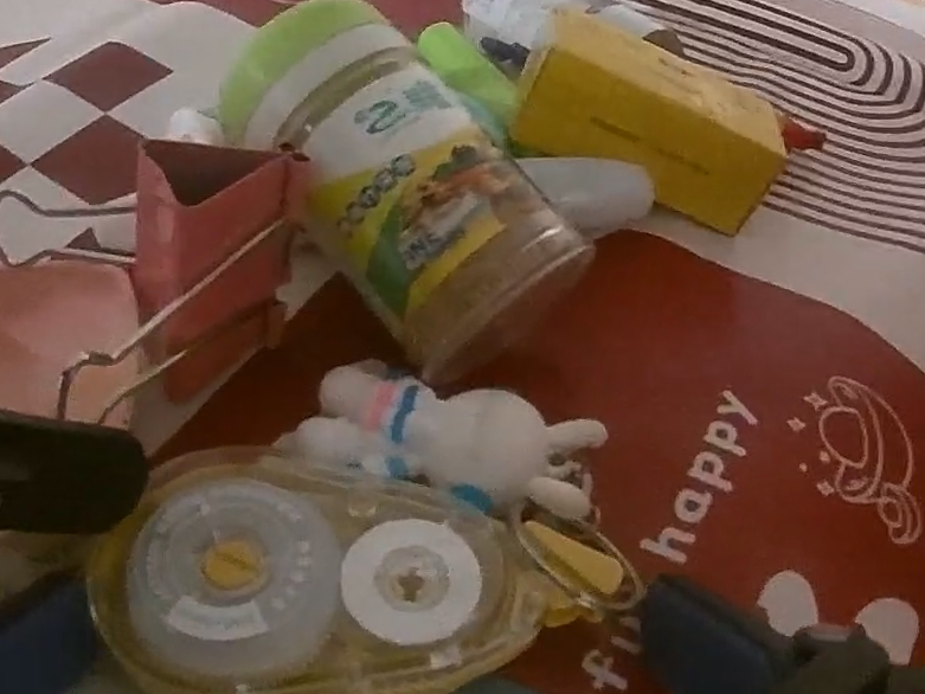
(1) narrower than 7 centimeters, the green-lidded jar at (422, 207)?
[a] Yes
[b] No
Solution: a
